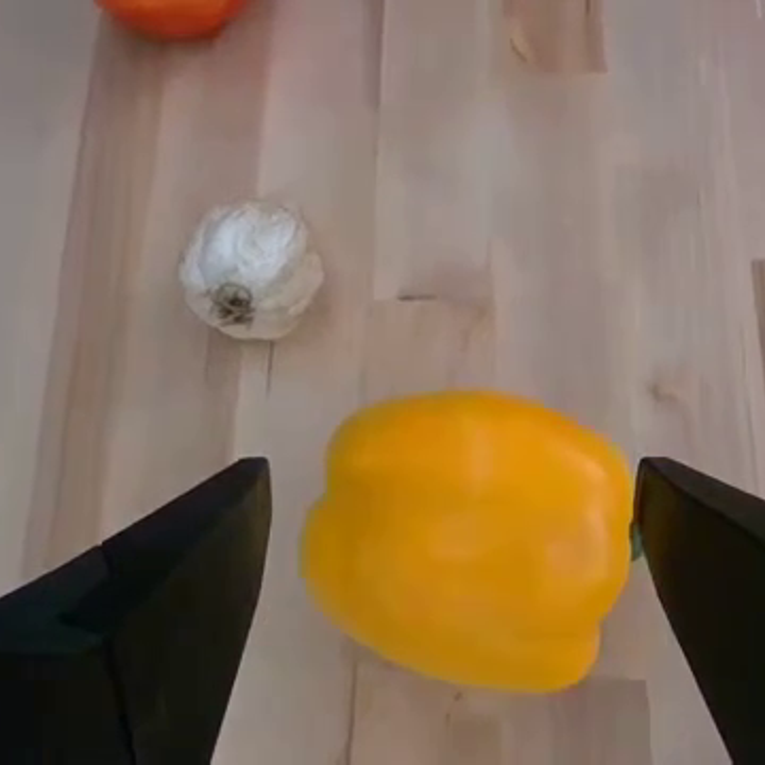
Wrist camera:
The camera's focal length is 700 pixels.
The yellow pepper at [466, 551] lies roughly 5.0cm from the fingertips.
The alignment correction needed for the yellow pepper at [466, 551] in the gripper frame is 0.3cm to the right and 3.5cm down.
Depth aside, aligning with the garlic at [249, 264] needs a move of 5.8cm to the left and 1.4cm up.
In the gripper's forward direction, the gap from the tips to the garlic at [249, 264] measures 11.3cm.
